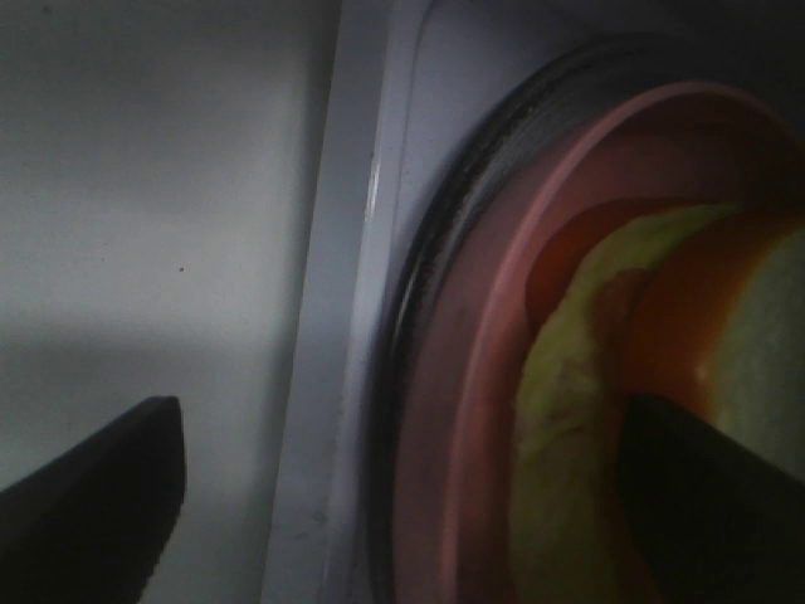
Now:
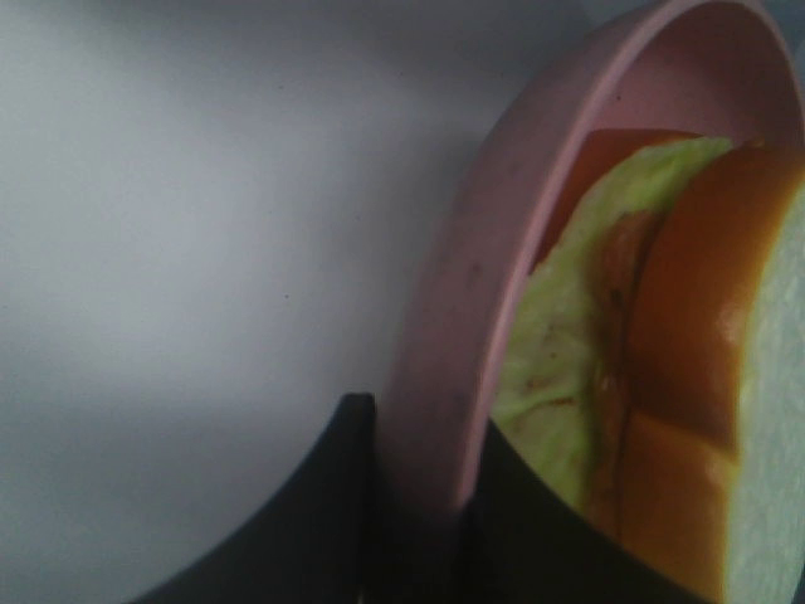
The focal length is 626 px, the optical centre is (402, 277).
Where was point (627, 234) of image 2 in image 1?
moved
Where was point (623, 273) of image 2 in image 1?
moved
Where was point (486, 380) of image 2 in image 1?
moved
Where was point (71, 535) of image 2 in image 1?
out of view
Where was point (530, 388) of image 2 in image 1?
moved
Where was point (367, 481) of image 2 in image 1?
on the gripper
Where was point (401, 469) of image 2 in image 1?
moved
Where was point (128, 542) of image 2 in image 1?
out of view
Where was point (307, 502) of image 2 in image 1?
on the gripper
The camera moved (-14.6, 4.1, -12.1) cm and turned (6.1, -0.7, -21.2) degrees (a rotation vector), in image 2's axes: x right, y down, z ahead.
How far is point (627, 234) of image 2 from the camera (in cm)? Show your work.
In image 1: it moved, so can't triangulate
Estimated depth ≈ 12.0 cm
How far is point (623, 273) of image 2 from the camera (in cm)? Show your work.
In image 1: it moved, so can't triangulate
Estimated depth ≈ 11.9 cm
